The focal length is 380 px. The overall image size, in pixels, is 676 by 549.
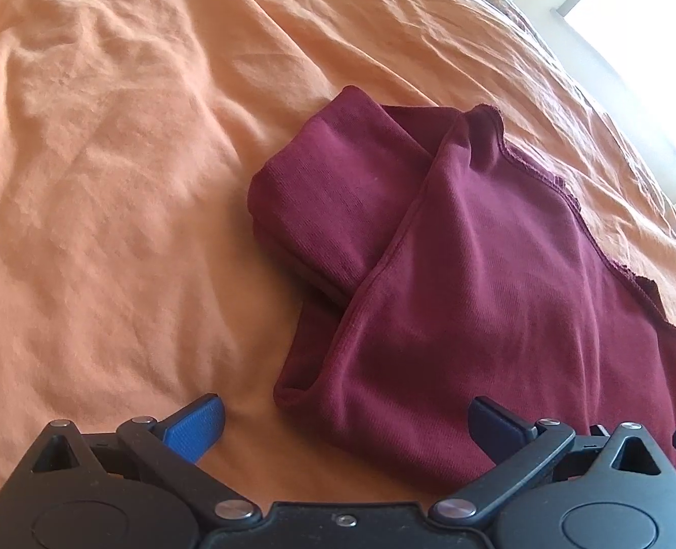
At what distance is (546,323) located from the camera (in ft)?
0.620

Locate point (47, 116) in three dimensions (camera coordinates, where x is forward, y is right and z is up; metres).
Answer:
(0.151, -0.160, 0.092)

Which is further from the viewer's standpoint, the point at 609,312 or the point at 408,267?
the point at 609,312

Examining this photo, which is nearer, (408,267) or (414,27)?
(408,267)

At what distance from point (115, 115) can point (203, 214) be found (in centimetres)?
8.4

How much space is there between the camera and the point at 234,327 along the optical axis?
0.151 m

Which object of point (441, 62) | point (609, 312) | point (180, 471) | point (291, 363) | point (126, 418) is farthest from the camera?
point (441, 62)

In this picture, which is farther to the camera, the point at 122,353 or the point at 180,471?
the point at 122,353

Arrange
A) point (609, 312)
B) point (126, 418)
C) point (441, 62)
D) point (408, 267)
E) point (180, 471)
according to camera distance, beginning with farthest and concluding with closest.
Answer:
point (441, 62) > point (609, 312) > point (408, 267) > point (126, 418) > point (180, 471)

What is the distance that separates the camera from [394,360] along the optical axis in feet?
0.520

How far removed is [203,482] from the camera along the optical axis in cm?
6.5

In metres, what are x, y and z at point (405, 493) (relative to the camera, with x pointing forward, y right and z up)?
(0.143, 0.029, -0.094)

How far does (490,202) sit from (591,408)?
15.0 cm

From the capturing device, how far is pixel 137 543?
0.142 feet

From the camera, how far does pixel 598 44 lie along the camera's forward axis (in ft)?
5.172

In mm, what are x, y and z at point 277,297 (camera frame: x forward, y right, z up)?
(165, -27, -10)

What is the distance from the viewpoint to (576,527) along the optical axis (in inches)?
1.75

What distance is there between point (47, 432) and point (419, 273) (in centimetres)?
16.3

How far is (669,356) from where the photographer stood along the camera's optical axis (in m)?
0.269

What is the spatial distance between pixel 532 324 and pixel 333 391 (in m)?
0.118

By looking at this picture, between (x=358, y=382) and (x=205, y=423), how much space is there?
0.216ft

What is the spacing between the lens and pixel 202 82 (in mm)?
215

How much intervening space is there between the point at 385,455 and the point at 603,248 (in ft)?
1.016
